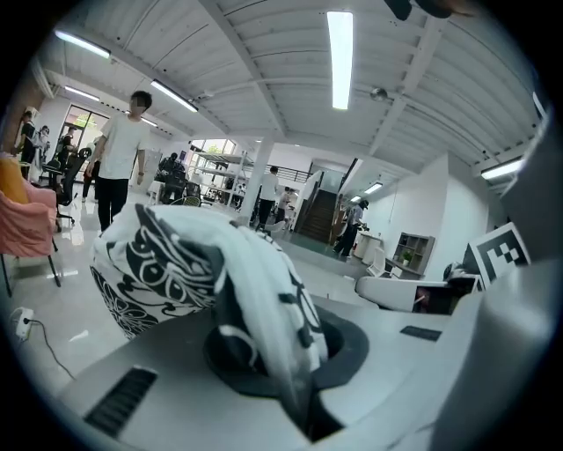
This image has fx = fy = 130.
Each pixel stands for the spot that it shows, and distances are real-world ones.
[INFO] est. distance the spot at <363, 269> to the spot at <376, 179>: 2.89 metres
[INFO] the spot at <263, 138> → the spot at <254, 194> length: 1.44 metres
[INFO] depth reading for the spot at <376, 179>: 3.54 metres
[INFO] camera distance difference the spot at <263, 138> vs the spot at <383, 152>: 0.81 metres
